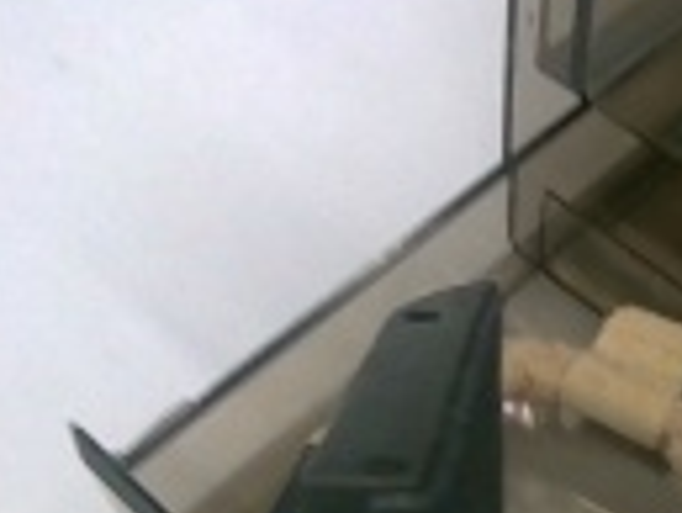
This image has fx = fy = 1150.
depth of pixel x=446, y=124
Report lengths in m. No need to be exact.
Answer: Roughly 0.19 m.
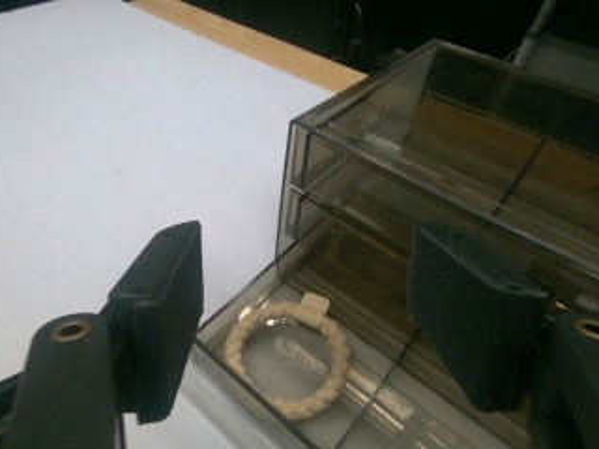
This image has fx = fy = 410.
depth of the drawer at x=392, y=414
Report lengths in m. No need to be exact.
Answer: Roughly 0.19 m.
